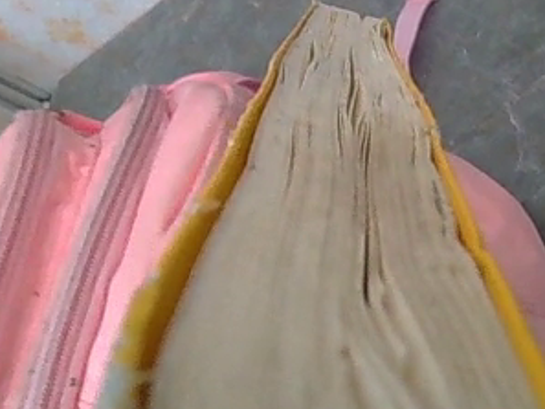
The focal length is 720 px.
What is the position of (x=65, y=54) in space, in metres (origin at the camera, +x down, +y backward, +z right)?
(-0.187, -0.912, -0.256)

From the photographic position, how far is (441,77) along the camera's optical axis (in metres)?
0.443

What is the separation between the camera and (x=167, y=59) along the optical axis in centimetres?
73.0

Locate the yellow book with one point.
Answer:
[355,334]

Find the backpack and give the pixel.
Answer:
(6, 334)

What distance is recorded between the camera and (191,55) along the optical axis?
0.697 metres

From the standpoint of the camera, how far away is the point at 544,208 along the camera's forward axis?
1.170 ft

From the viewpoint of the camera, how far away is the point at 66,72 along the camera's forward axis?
37.24 inches

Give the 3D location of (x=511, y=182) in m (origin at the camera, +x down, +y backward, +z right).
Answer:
(-0.012, -0.377, 0.129)

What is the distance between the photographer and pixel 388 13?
50.4cm

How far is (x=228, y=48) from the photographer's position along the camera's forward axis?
65.0 cm

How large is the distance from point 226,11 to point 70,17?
0.848ft

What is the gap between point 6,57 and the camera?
93.0 centimetres
